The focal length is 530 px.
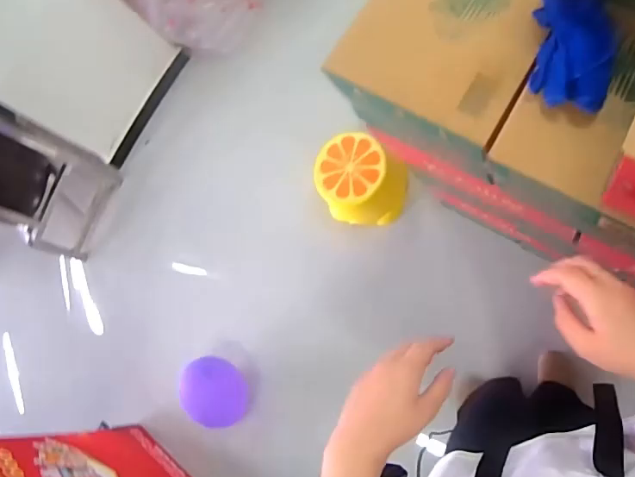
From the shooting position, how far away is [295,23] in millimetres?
2018

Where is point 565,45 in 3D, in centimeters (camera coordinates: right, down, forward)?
(28.0, -22.3, 53.3)

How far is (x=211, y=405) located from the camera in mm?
1593

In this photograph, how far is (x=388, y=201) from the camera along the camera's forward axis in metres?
1.456

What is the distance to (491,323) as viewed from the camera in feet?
4.297

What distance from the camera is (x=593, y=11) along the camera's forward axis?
520mm

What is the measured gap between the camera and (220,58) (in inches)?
75.75

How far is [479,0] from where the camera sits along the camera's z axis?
2.088 ft

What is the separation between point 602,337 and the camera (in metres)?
0.403

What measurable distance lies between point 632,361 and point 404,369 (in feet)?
0.675

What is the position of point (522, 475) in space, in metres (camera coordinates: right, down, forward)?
(0.186, 0.247, 0.472)

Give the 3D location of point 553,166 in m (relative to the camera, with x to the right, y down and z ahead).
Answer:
(0.274, -0.081, 0.570)

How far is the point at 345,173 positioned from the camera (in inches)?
56.87
